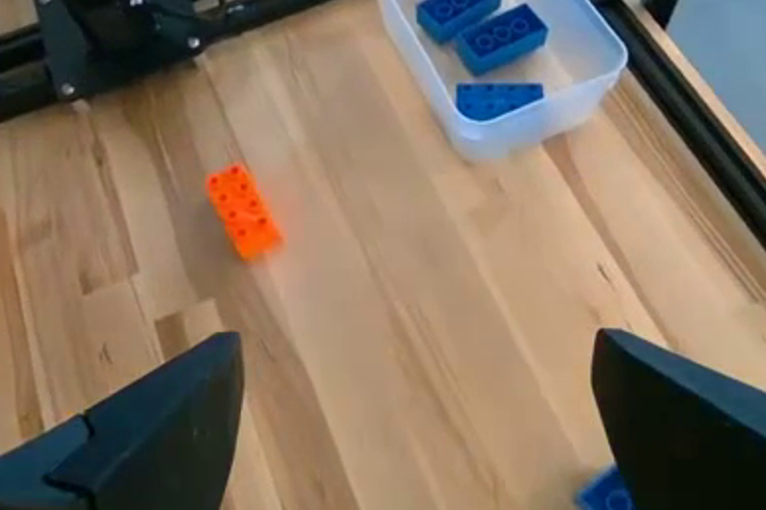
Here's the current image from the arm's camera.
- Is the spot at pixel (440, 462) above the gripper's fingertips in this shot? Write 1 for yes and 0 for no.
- 0
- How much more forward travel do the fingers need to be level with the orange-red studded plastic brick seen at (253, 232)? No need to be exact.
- Around 13 in
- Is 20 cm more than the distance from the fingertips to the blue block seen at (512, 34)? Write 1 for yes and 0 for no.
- 0
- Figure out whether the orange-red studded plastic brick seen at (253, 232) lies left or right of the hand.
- Left
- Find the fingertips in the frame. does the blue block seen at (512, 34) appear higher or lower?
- Higher
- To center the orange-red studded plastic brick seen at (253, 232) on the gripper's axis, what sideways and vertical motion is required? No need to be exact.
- Left: 3 in and down: 4 in
